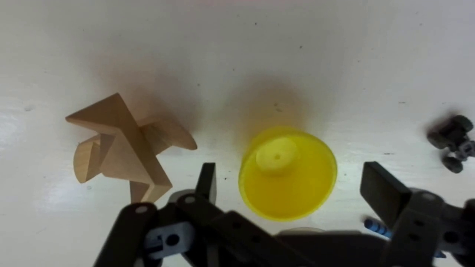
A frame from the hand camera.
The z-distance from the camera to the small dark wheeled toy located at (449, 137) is 19 centimeters.
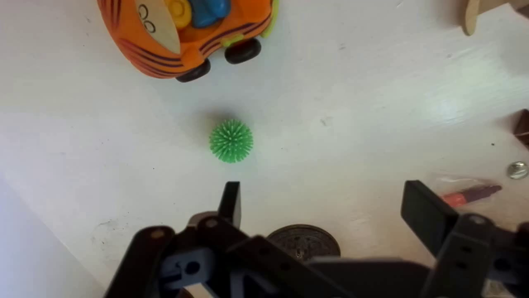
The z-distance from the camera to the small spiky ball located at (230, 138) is 26 centimeters.
